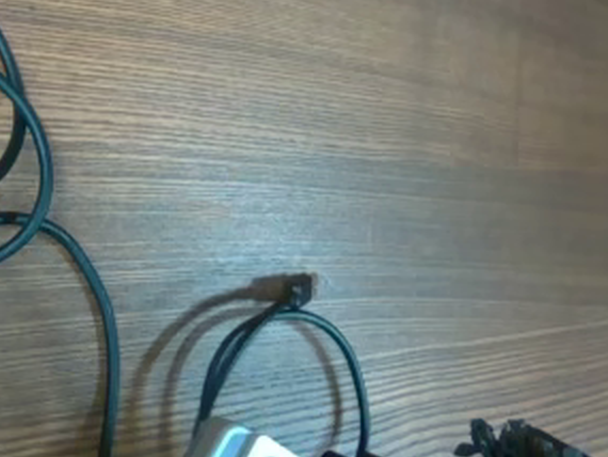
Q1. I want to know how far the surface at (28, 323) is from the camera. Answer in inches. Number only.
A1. 11.3

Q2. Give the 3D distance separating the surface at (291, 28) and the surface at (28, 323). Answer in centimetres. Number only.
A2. 21.2

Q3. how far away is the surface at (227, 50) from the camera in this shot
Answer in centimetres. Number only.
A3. 35.6

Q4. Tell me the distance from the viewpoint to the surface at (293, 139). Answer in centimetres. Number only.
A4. 38.7

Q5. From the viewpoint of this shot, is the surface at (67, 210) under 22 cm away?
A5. no

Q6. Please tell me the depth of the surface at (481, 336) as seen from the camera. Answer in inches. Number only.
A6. 19.8

